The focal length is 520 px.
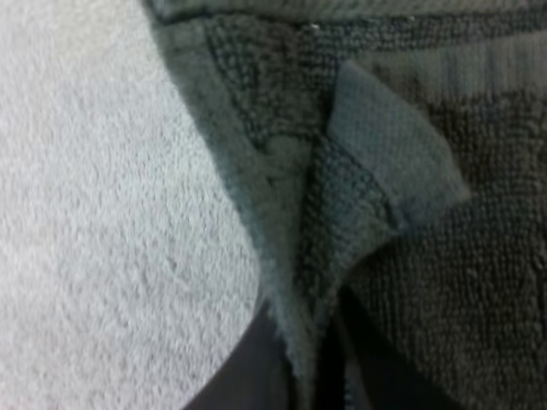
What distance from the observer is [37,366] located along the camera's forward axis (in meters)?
0.24

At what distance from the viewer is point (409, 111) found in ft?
0.43

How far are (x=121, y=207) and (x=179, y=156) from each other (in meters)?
0.04

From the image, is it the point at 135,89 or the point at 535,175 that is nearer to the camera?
the point at 535,175

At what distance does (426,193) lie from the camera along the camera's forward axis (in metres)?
0.13

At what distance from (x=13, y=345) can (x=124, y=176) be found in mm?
100

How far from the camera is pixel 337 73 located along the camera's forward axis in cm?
14.6

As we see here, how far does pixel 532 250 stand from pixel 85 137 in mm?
186

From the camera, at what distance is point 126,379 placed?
0.22 m

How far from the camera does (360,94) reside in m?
0.14

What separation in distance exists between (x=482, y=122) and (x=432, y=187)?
2.1cm

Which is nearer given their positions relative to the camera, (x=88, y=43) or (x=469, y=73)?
(x=469, y=73)

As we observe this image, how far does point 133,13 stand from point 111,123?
0.157 ft

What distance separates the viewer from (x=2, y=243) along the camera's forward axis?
0.25 m

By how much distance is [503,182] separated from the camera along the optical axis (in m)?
0.13

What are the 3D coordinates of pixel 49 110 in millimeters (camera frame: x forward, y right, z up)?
(243, -106, 47)

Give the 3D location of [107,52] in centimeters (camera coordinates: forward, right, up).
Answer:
(23.0, -7.5, 7.0)

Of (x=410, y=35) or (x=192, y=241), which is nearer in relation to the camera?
(x=410, y=35)

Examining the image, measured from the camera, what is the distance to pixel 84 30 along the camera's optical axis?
0.775 feet

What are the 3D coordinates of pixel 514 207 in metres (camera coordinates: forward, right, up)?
(0.127, 0.057, 0.001)
